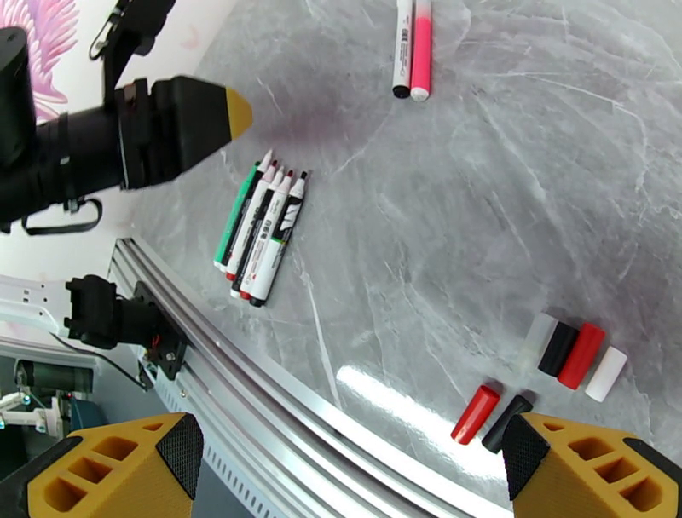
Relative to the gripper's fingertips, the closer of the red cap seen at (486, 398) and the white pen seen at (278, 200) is the red cap.
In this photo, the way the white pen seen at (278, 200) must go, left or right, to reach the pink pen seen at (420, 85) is right.
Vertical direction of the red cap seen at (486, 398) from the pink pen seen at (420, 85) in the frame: down
